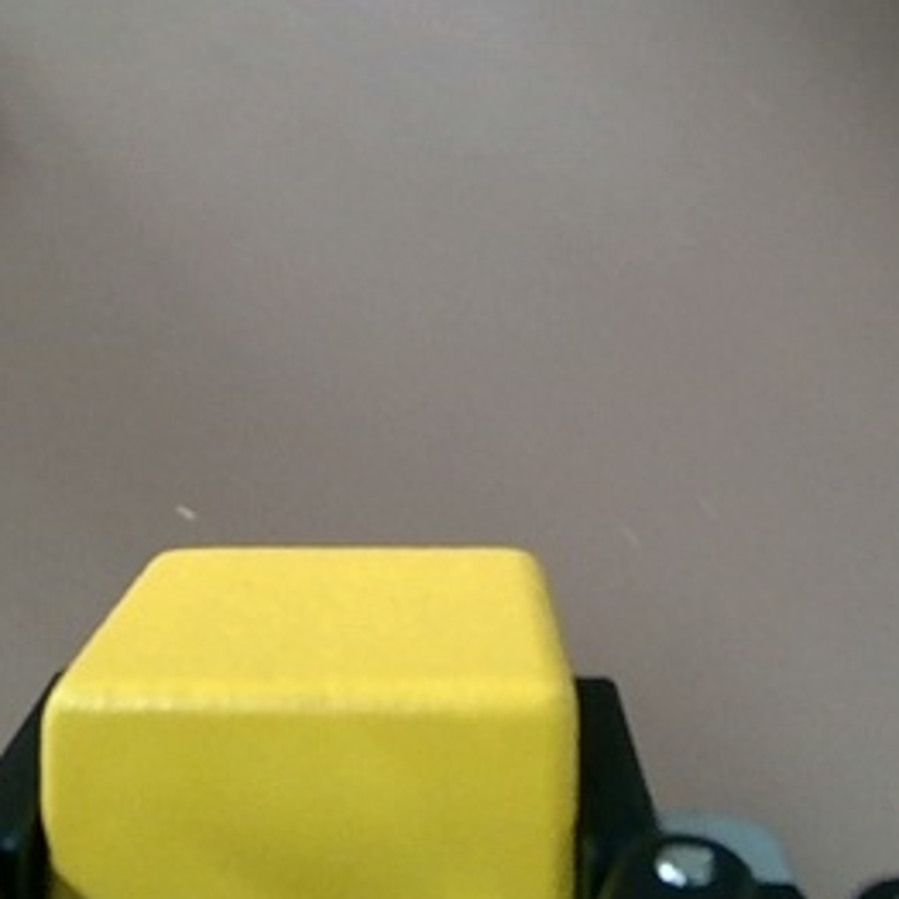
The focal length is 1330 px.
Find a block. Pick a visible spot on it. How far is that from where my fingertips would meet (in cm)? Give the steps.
Where the fingertips would meet: pixel (343, 749), depth: about 16.4 cm
Block: pixel (310, 742), depth: about 12.5 cm
Forward = object depth - fingertip depth = 12.5 - 16.4 = -3.9 cm
Right of the fingertips: about -0.1 cm
Down from the fingertips: about -1.5 cm
Distance = sqrt(forward^2 + right^2 + down^2) = sqrt((-3.9)^2 + (-0.1)^2 + (-1.5)^2) = 4.2 cm
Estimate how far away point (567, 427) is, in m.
0.56
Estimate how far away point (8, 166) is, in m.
0.60
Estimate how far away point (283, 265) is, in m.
0.58
